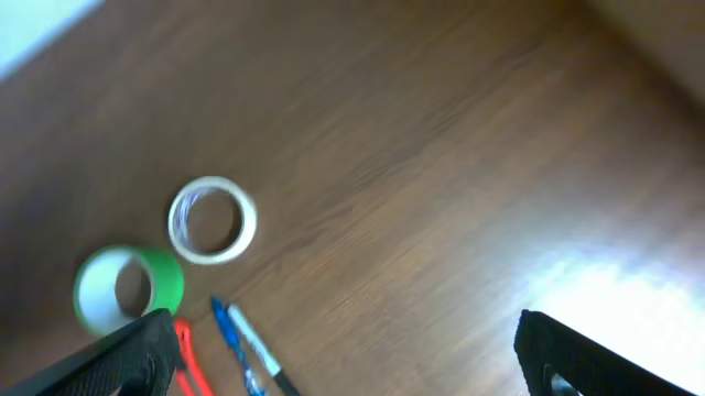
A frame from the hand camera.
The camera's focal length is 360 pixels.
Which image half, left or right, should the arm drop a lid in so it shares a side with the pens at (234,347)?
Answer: left
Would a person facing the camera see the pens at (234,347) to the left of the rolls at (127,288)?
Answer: yes
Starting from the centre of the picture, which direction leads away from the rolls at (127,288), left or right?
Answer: right
